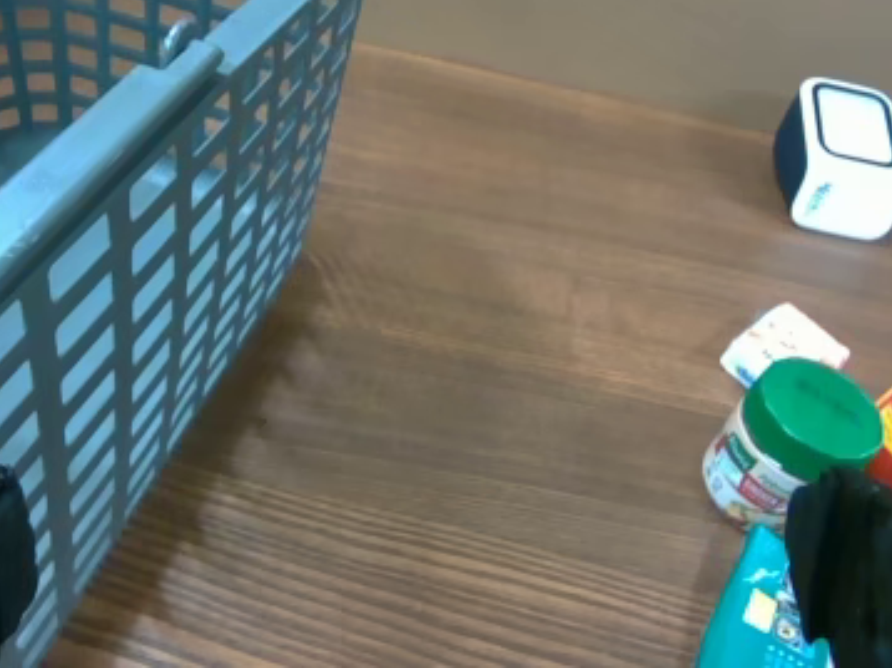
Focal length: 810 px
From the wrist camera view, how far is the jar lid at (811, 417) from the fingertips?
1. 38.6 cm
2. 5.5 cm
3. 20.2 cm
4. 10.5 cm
1. 38.6 cm
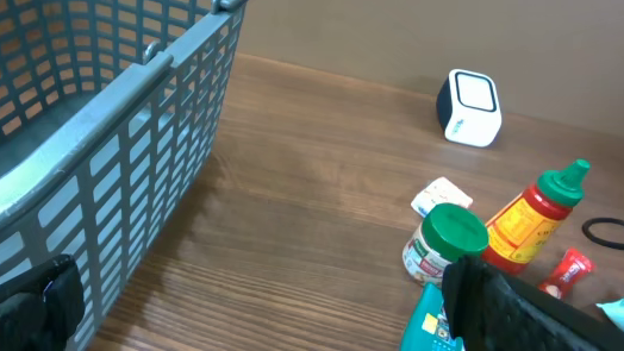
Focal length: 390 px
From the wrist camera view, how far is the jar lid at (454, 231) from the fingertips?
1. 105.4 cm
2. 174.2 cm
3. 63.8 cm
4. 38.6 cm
4. 38.6 cm
